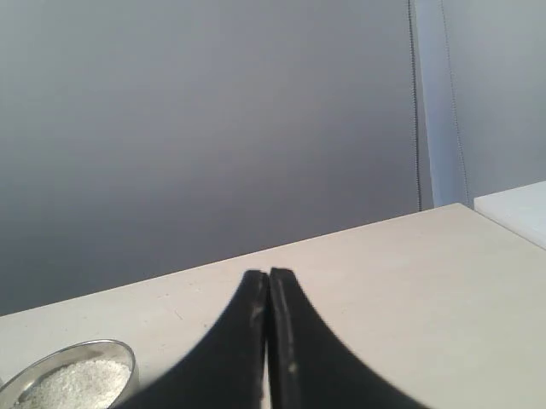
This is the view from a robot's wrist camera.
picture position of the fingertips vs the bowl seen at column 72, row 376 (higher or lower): Higher.
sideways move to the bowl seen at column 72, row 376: Left by 20 centimetres.
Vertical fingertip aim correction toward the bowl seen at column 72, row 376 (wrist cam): Down.
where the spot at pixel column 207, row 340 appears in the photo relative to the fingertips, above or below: Below.
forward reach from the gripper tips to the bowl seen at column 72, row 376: 24 centimetres.
